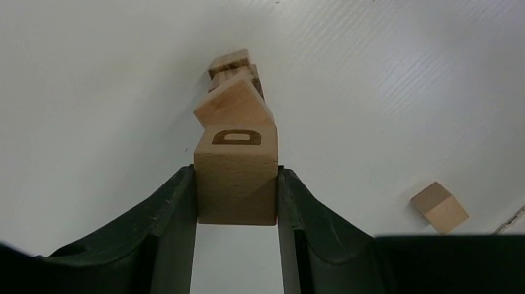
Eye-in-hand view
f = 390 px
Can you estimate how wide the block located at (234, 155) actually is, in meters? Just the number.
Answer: 0.029
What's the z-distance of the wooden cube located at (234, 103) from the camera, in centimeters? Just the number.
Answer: 18.4
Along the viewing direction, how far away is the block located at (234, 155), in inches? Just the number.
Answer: 5.4
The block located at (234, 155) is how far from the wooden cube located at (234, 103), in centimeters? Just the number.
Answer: 5.2
